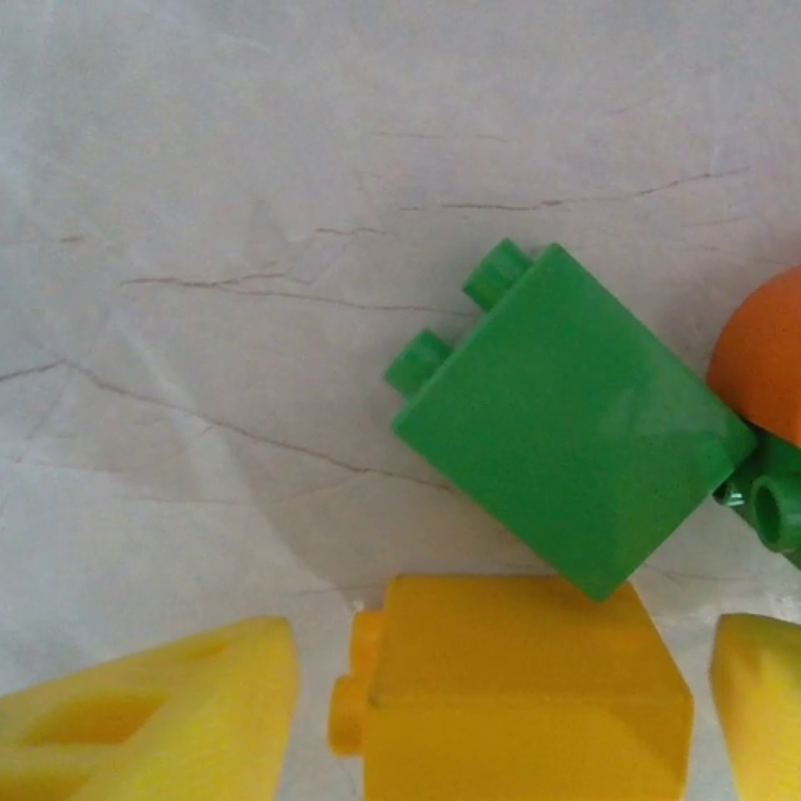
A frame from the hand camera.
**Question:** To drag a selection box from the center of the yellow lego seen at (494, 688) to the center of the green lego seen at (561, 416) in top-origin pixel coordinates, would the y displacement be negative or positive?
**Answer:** negative

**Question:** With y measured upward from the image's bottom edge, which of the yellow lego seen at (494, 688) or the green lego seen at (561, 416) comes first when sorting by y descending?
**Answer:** the green lego

